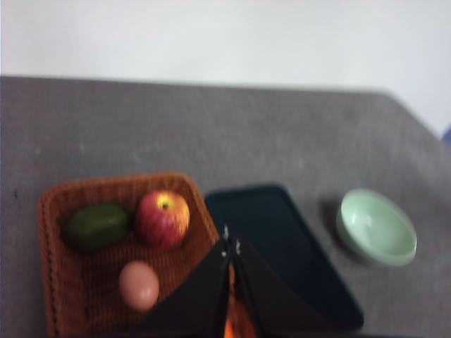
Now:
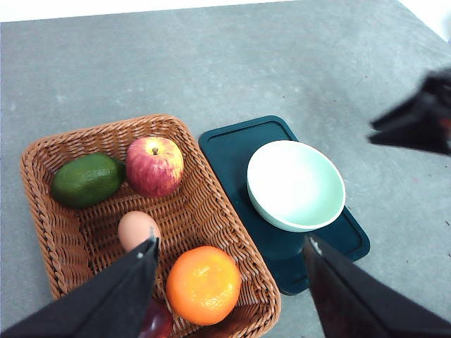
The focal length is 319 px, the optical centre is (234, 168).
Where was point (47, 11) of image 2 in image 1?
[84, 72]
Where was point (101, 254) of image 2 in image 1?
[99, 300]
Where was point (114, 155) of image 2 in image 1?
[126, 206]
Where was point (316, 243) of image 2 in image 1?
on the gripper
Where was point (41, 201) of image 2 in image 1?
[52, 242]
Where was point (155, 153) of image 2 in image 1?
[165, 208]
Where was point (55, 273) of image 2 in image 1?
[54, 314]
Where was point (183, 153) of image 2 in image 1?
[190, 210]
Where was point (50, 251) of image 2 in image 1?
[53, 291]
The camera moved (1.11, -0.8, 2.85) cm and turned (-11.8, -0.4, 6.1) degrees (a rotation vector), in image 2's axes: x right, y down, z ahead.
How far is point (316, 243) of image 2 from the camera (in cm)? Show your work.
Same point in image 1: it moves with the camera, so can't triangulate
Estimated depth ≈ 11.6 cm
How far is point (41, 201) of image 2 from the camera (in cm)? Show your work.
Same point in image 1: (52, 242)
Lens distortion: small
Corrected for the turn = (52, 242) rotated by (11.8, 0.4, -6.1) degrees = (66, 193)
Shift in x = 66 - 41 = 25 px
Pixels from centre = 66 - 234 = -168 px
Depth = (focal length × move right - pixels from centre × move ahead) / shift = (319 × 1.11 - (-168) × 2.85) / 25 = (354.09 - (-478.8)) / 25 = 832.89 / 25 = 33.3 cm
